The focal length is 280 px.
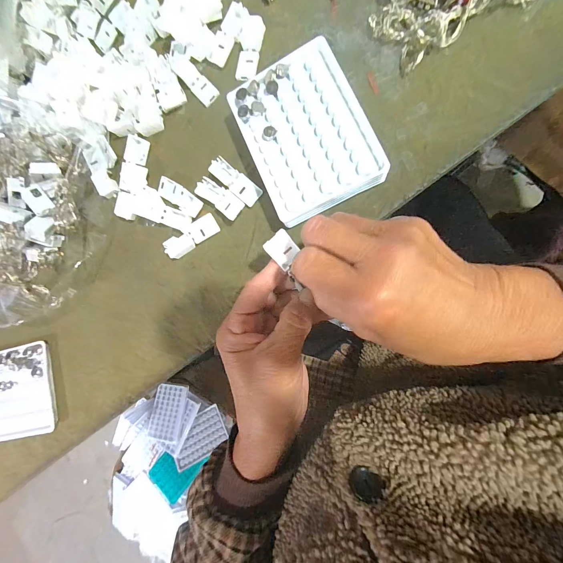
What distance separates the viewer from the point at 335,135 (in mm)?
233

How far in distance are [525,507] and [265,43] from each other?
395mm

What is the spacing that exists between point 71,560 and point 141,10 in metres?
1.844

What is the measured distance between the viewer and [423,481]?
155mm

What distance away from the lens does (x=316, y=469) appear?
20.0cm

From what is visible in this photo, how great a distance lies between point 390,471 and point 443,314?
10.1cm

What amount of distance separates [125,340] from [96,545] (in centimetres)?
153.6

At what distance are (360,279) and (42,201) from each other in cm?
32.3

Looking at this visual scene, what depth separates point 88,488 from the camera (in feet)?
3.869

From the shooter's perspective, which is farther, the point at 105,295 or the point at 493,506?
the point at 105,295

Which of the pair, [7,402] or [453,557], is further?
[7,402]

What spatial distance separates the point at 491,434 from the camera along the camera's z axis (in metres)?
0.141

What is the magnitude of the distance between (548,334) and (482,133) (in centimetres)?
17.1

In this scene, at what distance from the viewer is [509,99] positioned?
0.751 feet

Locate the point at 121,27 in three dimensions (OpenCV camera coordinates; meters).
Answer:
(-0.175, -0.279, 0.306)

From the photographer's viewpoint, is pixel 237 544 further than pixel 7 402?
No

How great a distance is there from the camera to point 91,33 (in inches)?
12.24

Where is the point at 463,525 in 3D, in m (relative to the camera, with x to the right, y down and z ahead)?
(0.089, 0.120, 0.137)

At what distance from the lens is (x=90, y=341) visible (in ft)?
0.995

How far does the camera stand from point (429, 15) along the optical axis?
0.235 metres

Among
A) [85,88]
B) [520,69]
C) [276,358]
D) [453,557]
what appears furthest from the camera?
[85,88]

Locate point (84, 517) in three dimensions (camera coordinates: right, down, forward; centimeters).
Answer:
(-83.0, 99.6, 117.4)

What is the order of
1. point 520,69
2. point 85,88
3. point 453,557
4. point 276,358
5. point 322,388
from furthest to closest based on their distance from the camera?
point 322,388 > point 85,88 > point 520,69 > point 276,358 > point 453,557
